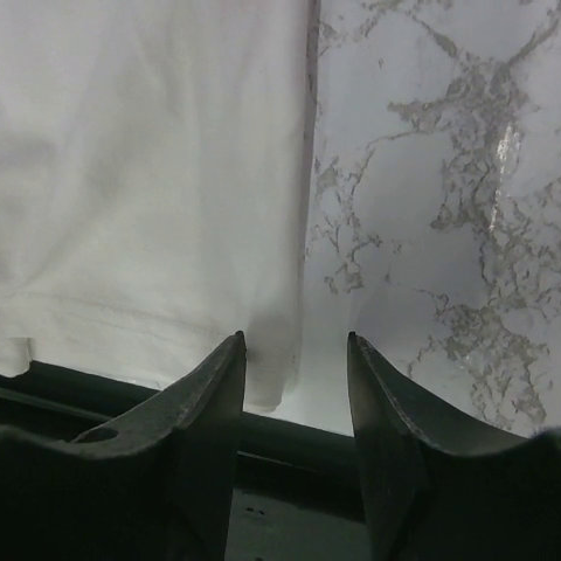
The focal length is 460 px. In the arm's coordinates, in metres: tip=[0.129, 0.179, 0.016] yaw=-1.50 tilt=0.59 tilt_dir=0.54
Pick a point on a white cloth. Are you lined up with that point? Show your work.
White cloth: at (118, 140)
Spot straight below the gripper: (301, 336)
Error right in the picture ≈ -0.061 m
Error up in the picture ≈ 0.062 m
Picture right, in the arm's axes = (cos(yaw), sin(yaw)) = (cos(-1.50), sin(-1.50)) = (0.071, -0.997)
Picture up, in the arm's axes = (-sin(yaw), cos(yaw)) = (0.997, 0.071)
Move = error right × picture right + error up × picture up = -0.061 × (0.071, -0.997) + 0.062 × (0.997, 0.071) = (0.057, 0.065) m
Target = tip + move = (0.129, 0.179) + (0.057, 0.065) = (0.186, 0.244) m
Distance to move = √(0.057² + 0.065²) = 0.086 m
Lined up (within 0.02 m)? 0.086 ≥ 0.02, so no
